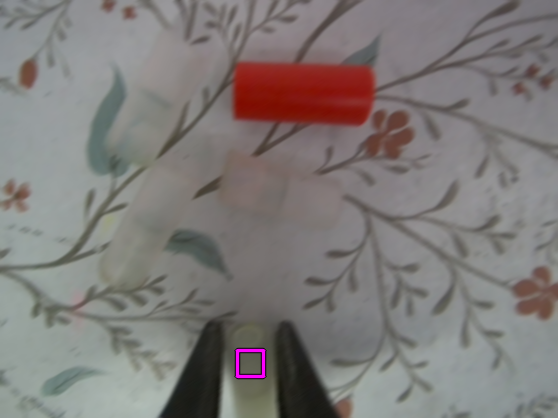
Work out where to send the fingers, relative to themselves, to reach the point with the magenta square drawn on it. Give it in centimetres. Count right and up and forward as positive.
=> [0.1, -0.8, -0.3]
